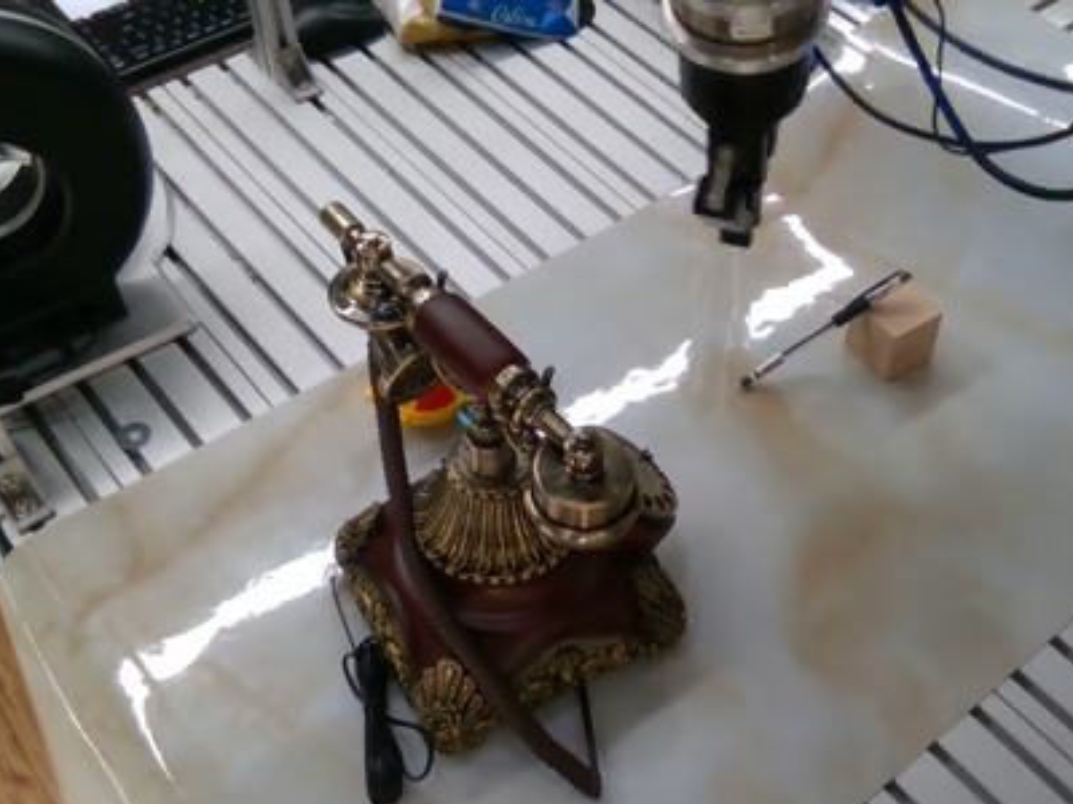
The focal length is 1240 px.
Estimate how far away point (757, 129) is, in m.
0.712
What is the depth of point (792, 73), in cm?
66.4
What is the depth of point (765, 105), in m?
0.674
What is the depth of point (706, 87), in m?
0.670
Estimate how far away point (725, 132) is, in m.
0.691
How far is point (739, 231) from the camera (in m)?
0.785
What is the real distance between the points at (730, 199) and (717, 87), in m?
0.064
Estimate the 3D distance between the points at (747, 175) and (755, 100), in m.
0.077
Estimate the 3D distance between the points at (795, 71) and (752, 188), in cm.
9.5
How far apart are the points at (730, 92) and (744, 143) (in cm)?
3.9
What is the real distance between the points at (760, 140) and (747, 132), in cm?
1.8
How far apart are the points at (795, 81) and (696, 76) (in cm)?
5.4
